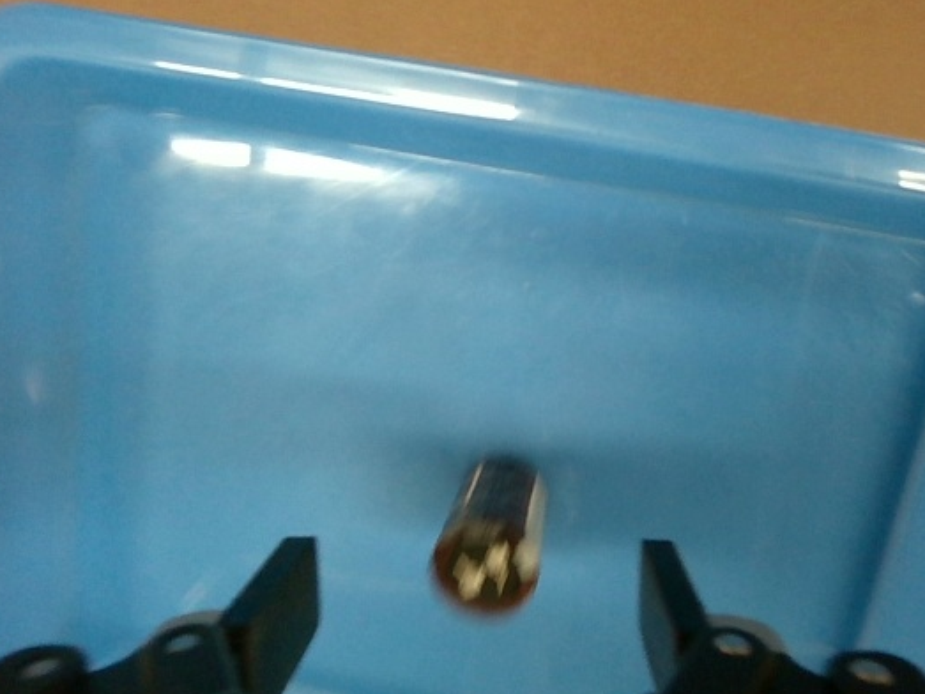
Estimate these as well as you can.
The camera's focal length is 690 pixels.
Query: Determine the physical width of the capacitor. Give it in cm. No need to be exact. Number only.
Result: 3
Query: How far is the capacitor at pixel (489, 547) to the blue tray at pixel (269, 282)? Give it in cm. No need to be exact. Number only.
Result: 11
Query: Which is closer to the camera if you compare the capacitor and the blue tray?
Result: capacitor
